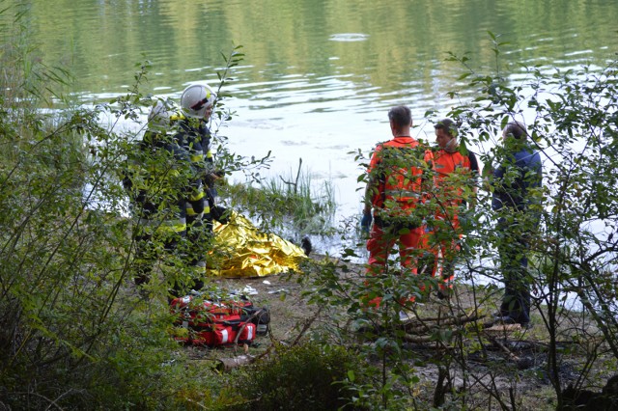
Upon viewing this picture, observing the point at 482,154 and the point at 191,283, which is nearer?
the point at 482,154

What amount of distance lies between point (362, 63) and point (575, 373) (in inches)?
1243

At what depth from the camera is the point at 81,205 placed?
7.51 metres

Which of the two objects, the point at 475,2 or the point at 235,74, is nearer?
the point at 235,74

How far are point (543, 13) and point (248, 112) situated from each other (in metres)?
21.4

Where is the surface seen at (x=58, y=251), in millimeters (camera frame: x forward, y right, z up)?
(7348, -1031, -189)

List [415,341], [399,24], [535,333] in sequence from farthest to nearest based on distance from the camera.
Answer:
[399,24] → [535,333] → [415,341]

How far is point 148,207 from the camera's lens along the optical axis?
423 inches

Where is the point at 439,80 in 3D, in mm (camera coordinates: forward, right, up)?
(35750, 2618, 2502)

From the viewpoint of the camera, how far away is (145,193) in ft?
26.6

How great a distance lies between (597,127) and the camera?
680cm

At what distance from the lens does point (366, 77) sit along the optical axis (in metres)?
38.1

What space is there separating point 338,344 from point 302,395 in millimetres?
287

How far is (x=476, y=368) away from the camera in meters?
10.0

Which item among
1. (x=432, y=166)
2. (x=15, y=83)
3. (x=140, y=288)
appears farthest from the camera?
(x=15, y=83)

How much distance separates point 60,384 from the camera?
7.45m

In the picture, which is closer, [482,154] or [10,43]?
[482,154]

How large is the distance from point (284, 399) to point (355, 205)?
13765 millimetres

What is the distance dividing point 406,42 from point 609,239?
39144 mm

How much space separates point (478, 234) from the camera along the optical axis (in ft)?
21.4

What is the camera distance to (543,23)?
48437mm

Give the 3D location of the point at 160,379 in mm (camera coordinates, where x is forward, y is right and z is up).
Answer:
(7937, -659, -774)

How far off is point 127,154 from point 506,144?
1.66m
